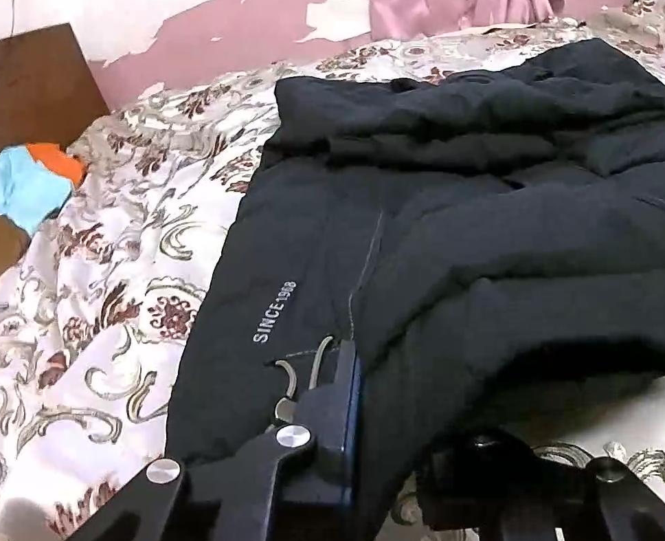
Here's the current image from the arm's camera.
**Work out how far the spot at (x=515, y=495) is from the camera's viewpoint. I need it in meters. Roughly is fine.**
0.06 m.

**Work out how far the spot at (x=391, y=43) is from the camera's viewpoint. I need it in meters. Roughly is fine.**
1.06 m.

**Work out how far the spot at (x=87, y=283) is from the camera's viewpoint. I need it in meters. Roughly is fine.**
0.51 m.

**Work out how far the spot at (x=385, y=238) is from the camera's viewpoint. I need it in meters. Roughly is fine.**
0.29 m.

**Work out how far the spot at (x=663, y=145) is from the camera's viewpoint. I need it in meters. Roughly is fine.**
0.29 m.

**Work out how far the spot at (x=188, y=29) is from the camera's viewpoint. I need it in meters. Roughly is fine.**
1.30 m.

